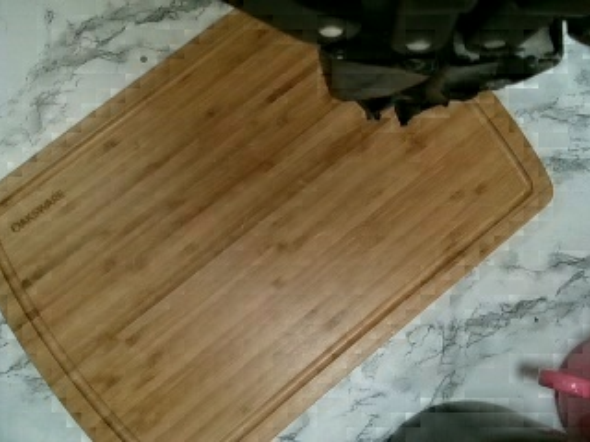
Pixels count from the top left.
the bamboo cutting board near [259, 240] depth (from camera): 17.9 inches
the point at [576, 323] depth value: 18.4 inches
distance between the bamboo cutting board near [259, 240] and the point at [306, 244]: 1.5 inches
